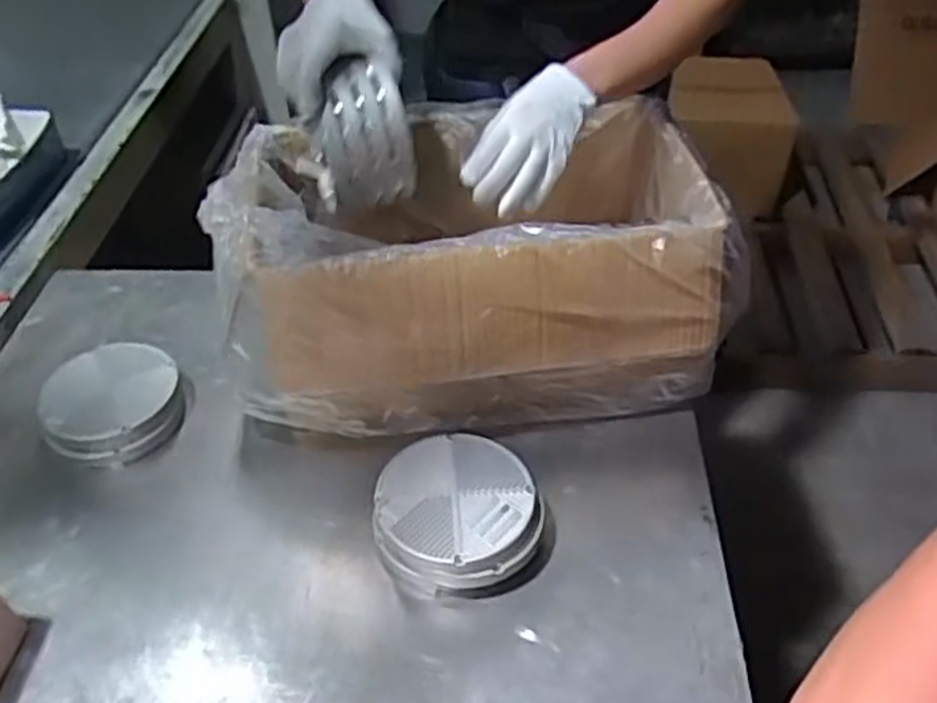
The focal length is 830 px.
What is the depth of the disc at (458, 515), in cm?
74.8
